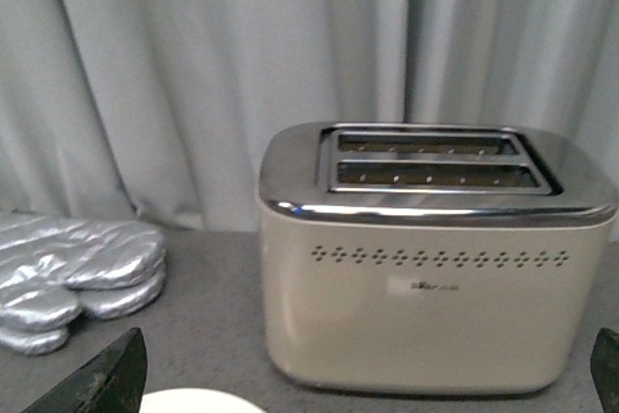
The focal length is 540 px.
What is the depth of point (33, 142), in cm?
61.6
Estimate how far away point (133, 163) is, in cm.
59.5
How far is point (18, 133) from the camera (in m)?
0.605
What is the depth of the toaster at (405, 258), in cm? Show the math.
True size: about 23.1 cm
Opposite edges: (260, 255), (597, 262)
Size in the image = sqrt((597 - 260)^2 + (262 - 255)^2) = 337 px
Depth = focal length * true size / size in the image = 540 * 23.1 / 337 = 37.0 cm
